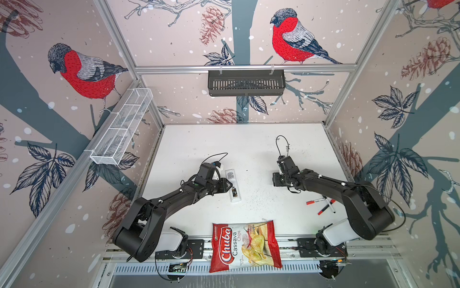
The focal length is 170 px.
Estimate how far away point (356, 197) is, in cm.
45.8
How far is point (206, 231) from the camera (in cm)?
79.8
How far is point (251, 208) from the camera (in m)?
0.86
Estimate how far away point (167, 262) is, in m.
0.73
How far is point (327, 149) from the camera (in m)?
1.10
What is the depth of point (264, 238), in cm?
74.4
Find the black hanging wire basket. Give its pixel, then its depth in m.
(249, 82), 1.093 m
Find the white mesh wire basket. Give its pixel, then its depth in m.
(108, 150), 0.719 m
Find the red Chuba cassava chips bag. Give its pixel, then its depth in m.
(235, 246), 0.711 m
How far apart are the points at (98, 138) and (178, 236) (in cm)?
49.5
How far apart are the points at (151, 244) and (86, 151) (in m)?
0.46
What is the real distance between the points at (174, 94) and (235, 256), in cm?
94.8
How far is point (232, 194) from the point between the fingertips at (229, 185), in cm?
4.9
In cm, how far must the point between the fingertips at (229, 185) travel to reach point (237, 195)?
6.2
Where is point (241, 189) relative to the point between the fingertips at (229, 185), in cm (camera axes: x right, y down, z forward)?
5.9, 3.2, 4.3
